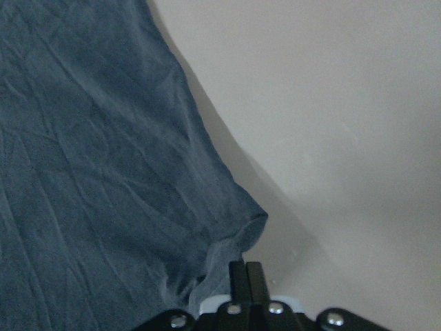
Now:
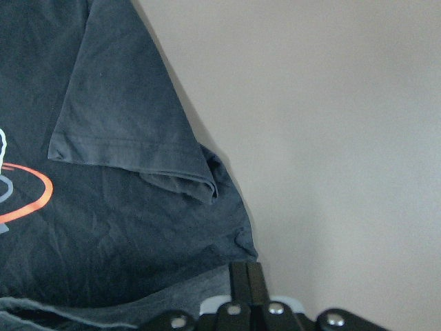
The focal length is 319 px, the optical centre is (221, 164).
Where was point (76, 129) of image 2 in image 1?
out of view
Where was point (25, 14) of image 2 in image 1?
out of view
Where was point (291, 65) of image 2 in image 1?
out of view
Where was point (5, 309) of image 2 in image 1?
out of view
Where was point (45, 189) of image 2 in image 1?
out of view
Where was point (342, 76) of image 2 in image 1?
out of view
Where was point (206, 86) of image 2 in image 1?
out of view
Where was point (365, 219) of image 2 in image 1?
out of view
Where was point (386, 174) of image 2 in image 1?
out of view
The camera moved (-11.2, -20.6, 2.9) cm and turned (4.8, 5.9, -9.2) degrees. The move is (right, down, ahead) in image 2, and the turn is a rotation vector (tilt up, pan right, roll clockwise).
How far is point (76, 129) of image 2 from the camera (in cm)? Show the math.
Match in image 1: out of view, so can't triangulate
Estimated depth ≈ 31.8 cm
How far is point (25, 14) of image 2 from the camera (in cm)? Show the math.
Match in image 1: out of view, so can't triangulate
Estimated depth ≈ 35.6 cm
